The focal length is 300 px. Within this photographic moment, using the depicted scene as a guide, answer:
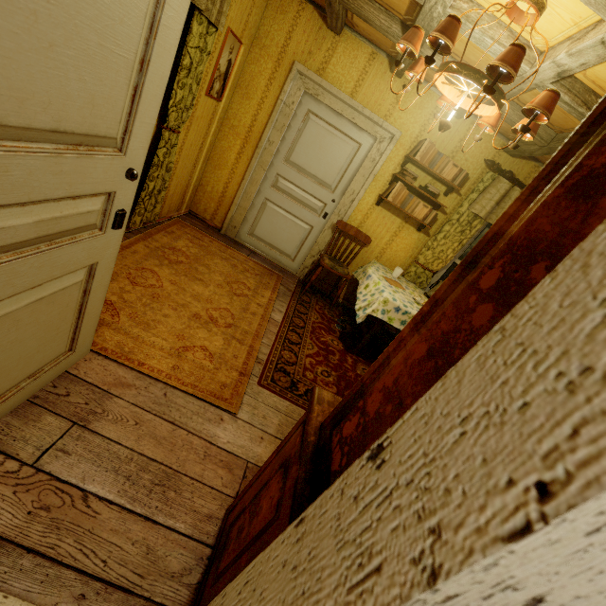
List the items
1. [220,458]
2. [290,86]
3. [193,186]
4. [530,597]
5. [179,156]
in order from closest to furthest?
1. [530,597]
2. [220,458]
3. [179,156]
4. [290,86]
5. [193,186]

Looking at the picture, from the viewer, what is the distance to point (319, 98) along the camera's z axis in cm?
374

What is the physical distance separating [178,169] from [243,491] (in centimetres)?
346

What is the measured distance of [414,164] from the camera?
3916 mm

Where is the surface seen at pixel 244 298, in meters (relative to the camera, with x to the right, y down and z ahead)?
(-0.65, -0.05, 3.37)

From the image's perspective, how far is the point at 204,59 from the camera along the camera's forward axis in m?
2.67

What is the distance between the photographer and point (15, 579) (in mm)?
1076

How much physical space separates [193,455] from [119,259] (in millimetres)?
1960

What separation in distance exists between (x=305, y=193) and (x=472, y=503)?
14.2 ft

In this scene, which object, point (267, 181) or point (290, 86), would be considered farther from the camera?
point (267, 181)

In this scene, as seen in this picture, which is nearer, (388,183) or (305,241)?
(388,183)

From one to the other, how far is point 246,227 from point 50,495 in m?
3.83

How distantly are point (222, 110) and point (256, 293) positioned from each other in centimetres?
235

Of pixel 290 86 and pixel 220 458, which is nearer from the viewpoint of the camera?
pixel 220 458

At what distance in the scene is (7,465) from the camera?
1.30 meters

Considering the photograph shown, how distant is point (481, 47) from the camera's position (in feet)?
7.04

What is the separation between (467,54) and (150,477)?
3827 mm

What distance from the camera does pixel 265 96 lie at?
3.80 m

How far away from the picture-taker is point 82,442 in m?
1.51

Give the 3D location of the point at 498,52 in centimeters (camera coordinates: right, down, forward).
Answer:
(134, -172, 208)

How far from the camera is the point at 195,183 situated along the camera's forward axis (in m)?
4.22

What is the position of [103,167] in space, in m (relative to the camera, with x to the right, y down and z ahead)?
(-0.76, -0.52, 1.15)

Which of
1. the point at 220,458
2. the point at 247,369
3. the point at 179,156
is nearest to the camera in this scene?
the point at 220,458
